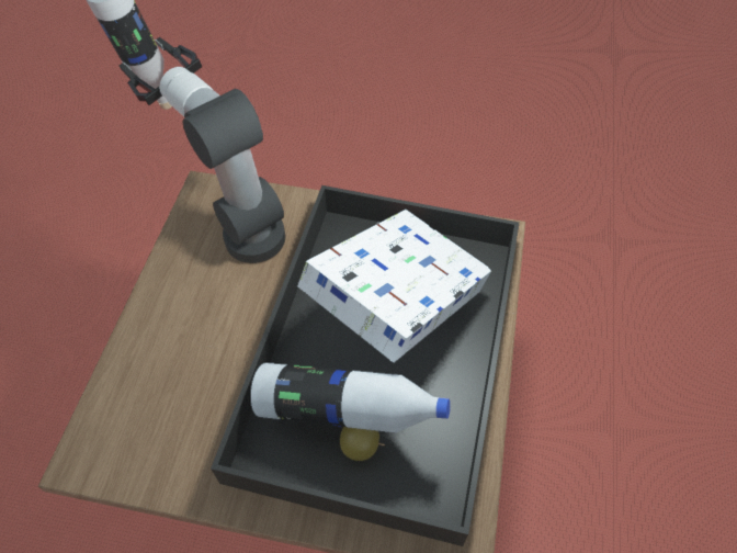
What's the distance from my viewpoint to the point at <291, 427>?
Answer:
3.8 feet.
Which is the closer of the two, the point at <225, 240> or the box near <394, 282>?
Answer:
The box near <394, 282>.
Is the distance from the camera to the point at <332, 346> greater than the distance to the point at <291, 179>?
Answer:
No.
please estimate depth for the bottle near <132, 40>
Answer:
4.1 feet.
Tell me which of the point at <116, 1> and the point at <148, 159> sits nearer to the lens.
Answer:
The point at <116, 1>.
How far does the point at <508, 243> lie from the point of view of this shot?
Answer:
4.4 feet.
